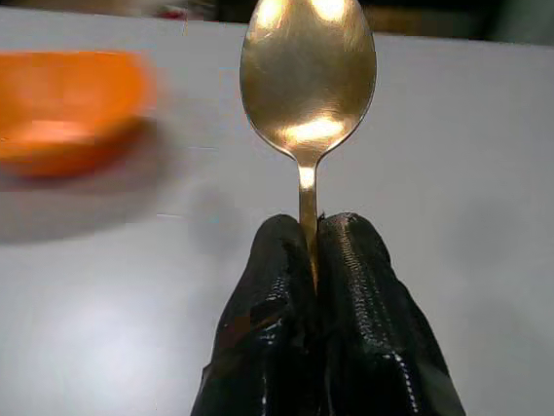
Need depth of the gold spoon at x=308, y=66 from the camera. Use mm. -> Somewhere near 116 mm.
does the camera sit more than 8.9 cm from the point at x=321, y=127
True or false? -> true
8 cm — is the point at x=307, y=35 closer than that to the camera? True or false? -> false
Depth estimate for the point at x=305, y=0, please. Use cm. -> Depth: 11.5 cm.
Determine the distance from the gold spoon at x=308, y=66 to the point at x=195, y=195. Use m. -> It comes to 0.216 m.
